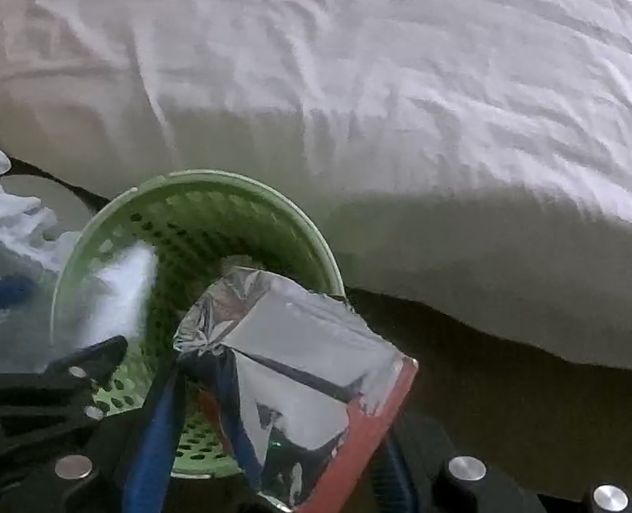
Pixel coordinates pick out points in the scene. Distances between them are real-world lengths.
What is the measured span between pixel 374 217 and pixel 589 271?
0.231m

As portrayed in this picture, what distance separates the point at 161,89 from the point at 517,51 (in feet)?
1.267

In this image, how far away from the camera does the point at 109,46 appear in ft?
1.654

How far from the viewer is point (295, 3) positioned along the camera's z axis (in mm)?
504

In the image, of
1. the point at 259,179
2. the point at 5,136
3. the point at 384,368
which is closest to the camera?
the point at 384,368

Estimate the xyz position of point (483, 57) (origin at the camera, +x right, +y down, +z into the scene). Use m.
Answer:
(0.180, -0.208, 0.474)

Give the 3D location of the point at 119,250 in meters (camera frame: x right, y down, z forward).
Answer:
(-0.195, -0.006, 0.465)

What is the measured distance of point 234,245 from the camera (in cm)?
58.3

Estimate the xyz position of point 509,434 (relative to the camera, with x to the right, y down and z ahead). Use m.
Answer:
(0.370, 0.332, 0.841)

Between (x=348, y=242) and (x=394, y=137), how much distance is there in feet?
0.373

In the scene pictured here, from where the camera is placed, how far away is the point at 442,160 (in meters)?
0.436

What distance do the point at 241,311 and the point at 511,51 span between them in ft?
1.614

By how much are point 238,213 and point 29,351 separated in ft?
0.886

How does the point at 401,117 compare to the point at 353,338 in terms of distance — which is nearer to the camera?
the point at 353,338

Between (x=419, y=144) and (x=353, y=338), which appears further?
(x=419, y=144)

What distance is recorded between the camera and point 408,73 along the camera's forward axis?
1.549ft

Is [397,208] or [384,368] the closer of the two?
[384,368]

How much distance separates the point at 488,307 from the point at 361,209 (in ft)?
0.714

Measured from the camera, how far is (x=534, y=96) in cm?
45.7

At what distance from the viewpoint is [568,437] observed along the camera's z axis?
32.58 inches

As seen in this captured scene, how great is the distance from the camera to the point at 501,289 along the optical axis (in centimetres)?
50.5

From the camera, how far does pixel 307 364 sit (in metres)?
0.096

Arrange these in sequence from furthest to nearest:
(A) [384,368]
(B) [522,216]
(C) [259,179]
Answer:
(C) [259,179]
(B) [522,216]
(A) [384,368]
